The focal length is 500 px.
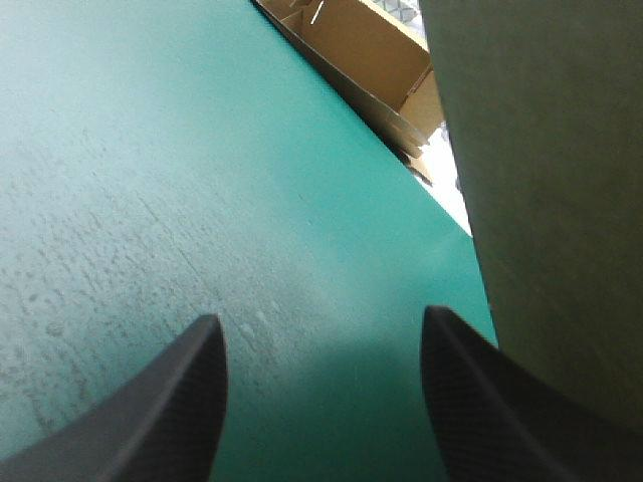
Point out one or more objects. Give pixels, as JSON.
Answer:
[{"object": "panel", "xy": [553, 201]}]

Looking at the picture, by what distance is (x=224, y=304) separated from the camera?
401 mm

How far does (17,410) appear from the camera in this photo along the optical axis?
10.54 inches

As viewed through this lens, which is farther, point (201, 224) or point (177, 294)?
point (201, 224)

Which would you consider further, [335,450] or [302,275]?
[302,275]

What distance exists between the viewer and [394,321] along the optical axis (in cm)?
53.3

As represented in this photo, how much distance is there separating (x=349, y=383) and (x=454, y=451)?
1.151 feet

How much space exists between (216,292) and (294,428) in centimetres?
12.0

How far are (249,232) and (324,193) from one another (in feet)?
0.520

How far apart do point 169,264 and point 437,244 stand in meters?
0.440

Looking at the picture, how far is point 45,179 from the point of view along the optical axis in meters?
0.371

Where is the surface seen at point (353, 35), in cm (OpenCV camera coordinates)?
(6.4, -32.9, 90.9)

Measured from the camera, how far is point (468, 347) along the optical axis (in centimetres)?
9.4

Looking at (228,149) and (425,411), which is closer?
(425,411)

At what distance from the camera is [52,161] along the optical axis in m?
0.385

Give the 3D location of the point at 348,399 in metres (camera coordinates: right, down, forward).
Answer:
(0.026, 0.155, 0.421)

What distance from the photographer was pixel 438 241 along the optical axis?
73.0 cm

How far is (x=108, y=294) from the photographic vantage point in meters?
0.343
